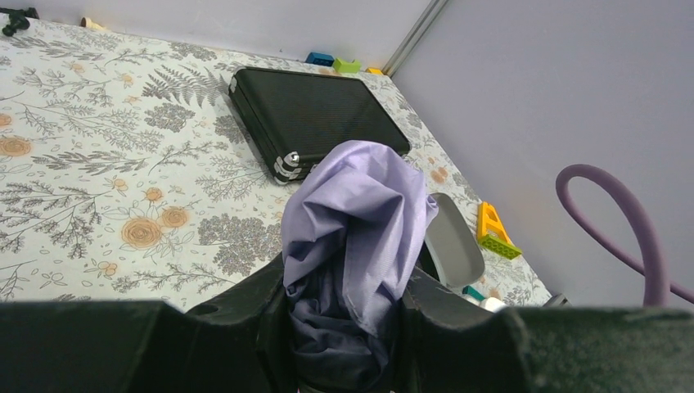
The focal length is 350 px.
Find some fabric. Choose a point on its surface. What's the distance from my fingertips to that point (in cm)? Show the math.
Where the fingertips would meet: pixel (343, 244), depth ≈ 14.9 cm
Fabric: pixel (360, 210), depth ≈ 9.0 cm
Forward = object depth − fingertip depth = 9.0 − 14.9 = -5.9 cm
Right of the fingertips ≈ 0.5 cm
Down from the fingertips ≈ -1.6 cm
Distance = √(forward² + right² + down²) = √((-5.9)² + 0.5² + (-1.6)²) = 6.1 cm
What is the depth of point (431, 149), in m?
0.88
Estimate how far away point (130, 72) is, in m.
0.52
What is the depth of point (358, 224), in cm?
9.3
